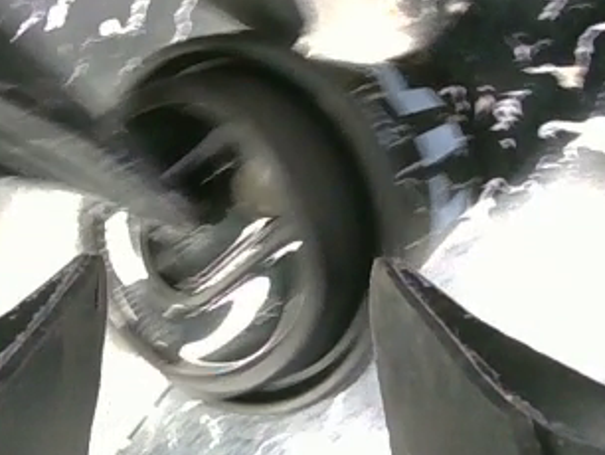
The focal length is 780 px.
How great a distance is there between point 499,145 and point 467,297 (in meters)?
0.052

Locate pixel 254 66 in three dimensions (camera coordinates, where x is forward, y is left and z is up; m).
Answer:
(0.167, 0.011, 0.035)

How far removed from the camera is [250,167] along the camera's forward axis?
0.521 feet

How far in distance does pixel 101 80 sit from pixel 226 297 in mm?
184

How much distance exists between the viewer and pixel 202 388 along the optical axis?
6.93 inches

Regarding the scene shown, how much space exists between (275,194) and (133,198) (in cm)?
2.9

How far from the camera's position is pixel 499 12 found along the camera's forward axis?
23.0cm

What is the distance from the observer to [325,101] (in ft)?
0.535

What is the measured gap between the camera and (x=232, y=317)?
0.169 meters

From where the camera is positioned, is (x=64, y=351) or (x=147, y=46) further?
(x=147, y=46)

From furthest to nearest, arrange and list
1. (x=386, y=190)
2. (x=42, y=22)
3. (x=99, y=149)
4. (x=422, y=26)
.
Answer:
(x=42, y=22) → (x=422, y=26) → (x=386, y=190) → (x=99, y=149)

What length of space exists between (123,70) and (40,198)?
0.285 feet

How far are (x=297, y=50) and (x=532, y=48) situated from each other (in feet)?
0.302

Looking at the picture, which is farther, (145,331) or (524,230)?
(524,230)

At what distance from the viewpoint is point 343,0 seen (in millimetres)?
254

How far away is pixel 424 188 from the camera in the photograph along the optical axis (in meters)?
0.186

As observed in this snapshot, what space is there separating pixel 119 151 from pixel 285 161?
3.3 cm

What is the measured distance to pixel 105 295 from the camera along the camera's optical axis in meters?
0.144

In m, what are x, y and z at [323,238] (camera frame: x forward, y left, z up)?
(0.156, -0.004, -0.002)

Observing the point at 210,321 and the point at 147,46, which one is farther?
the point at 147,46

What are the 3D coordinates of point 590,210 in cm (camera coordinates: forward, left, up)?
(23.2, -8.4, 0.5)

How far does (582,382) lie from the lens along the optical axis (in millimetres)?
90

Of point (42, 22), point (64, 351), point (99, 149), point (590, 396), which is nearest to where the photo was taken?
point (590, 396)
